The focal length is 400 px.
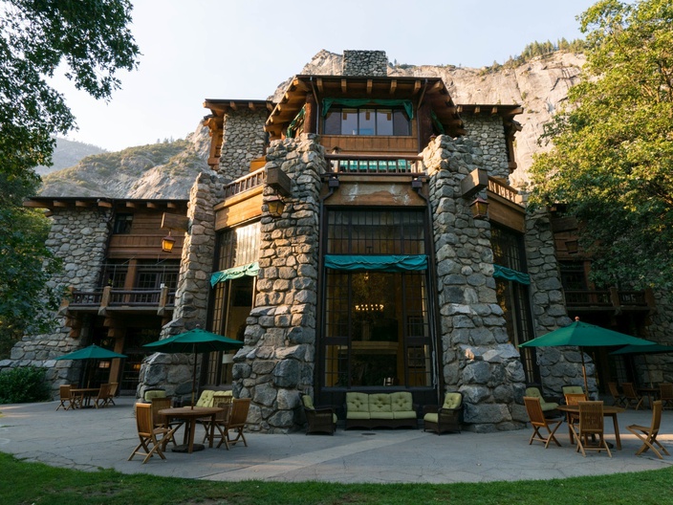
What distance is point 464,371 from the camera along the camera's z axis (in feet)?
31.2

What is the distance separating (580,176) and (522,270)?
3.73 meters

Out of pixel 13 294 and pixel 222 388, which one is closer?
pixel 13 294

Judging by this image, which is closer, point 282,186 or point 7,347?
point 282,186

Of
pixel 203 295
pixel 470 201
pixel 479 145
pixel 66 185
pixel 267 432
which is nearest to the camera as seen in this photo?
pixel 267 432

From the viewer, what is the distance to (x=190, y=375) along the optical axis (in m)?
12.4

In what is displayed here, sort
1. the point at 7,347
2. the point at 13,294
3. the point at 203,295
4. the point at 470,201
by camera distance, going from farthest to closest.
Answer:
the point at 7,347, the point at 203,295, the point at 470,201, the point at 13,294

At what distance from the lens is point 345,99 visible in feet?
47.9

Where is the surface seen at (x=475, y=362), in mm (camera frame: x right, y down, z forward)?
(3346, 2640, 9358)

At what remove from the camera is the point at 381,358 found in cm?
1099

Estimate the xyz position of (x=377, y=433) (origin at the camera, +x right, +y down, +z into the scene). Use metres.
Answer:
(0.96, 4.17, 9.21)

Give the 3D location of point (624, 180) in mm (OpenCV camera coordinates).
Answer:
(9115, -2284, 11943)

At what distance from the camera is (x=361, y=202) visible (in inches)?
459

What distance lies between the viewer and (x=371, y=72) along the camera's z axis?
55.2ft

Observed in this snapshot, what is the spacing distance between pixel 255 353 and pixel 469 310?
5.49 m

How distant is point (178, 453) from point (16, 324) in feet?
57.5

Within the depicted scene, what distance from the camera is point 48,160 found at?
29.5 feet

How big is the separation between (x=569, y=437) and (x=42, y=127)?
40.1 feet

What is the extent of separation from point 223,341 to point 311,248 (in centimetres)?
331

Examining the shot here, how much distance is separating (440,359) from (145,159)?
85.0 meters

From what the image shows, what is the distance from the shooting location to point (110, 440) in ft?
28.0

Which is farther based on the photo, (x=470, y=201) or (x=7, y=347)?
(x=7, y=347)

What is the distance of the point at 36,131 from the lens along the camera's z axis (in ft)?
27.3
